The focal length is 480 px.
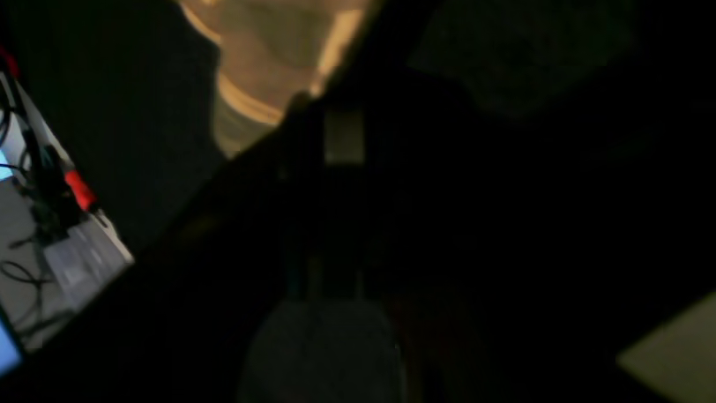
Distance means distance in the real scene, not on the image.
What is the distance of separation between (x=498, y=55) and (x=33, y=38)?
48.5cm

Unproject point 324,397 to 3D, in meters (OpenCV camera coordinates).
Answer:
(-0.017, 0.095, 0.242)

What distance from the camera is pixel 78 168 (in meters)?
0.510

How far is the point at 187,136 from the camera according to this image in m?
0.231

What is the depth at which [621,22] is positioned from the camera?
7.8 centimetres

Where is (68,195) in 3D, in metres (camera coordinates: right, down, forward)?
(-0.384, -0.008, 0.615)

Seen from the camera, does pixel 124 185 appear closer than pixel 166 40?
No

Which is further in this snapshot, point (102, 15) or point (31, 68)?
point (31, 68)

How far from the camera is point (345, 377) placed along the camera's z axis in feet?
0.702

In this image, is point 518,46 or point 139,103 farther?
point 139,103

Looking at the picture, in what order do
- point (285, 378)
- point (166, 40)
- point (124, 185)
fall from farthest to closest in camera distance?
point (124, 185), point (285, 378), point (166, 40)

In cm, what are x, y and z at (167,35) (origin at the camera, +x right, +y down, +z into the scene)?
(-8.3, -7.2, 19.8)

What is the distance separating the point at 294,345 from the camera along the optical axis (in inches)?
9.71

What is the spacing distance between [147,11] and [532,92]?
0.179 m

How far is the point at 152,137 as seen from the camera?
278 millimetres

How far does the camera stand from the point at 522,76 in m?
0.096

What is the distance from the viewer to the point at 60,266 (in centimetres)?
55.2

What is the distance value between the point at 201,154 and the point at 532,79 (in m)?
0.173

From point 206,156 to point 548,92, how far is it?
0.171 metres

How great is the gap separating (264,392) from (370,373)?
15.6 centimetres

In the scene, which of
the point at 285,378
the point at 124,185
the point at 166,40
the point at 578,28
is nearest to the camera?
the point at 578,28

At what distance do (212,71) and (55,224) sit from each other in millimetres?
556

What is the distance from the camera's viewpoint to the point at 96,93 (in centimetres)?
33.0
